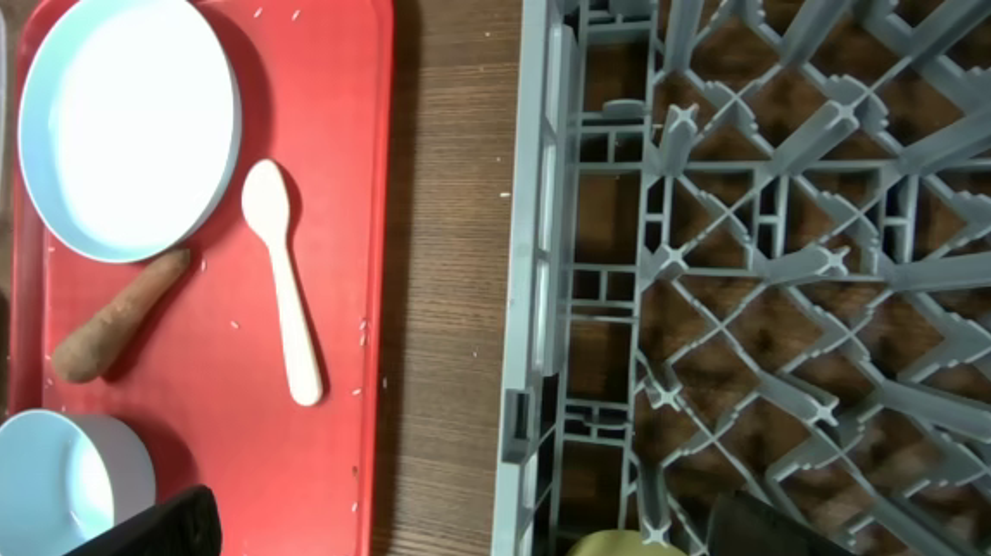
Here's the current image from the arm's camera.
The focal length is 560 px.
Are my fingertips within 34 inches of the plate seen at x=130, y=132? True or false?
true
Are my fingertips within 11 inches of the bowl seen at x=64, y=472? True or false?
false
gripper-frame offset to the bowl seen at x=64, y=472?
11.8 inches left, then 8.3 inches down, then 9.9 inches forward
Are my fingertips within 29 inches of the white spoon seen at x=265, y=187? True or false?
true
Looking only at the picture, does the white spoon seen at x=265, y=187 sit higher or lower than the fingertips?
higher
